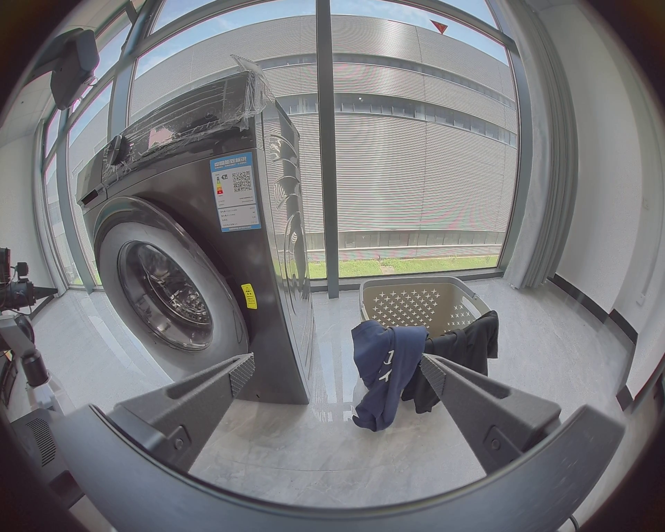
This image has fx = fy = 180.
est. distance the black garment at (463, 346) to the navy garment at (385, 368): 21 centimeters
the yellow sticker at (249, 296)/the spot at pixel (475, 286) farther from lens: the spot at pixel (475, 286)
depth order the cream laundry basket at (415, 305) vs the black garment at (463, 346) - farther: the cream laundry basket
sensor-to-navy garment at (385, 368) distance: 36 centimeters
the spot at pixel (206, 183) to the spot at pixel (424, 303) straight line: 72 centimeters
the spot at pixel (405, 106) z distance from camera: 76 centimeters
the spot at pixel (385, 139) range from camera: 85 centimeters
